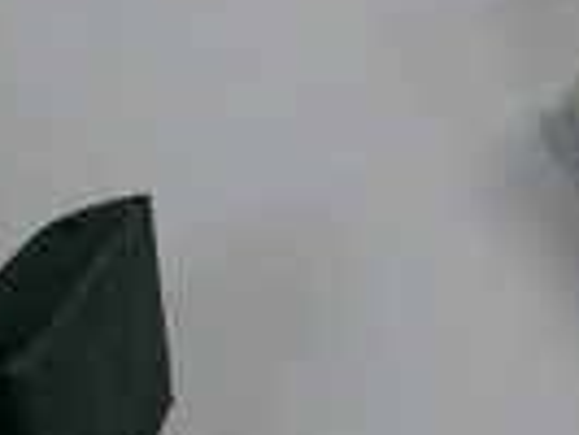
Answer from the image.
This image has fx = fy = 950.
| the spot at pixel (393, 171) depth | 21.1 cm |
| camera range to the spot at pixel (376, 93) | 22.3 cm |
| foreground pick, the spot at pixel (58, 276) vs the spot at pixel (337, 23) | the spot at pixel (58, 276) |
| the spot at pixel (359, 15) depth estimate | 23.5 cm |
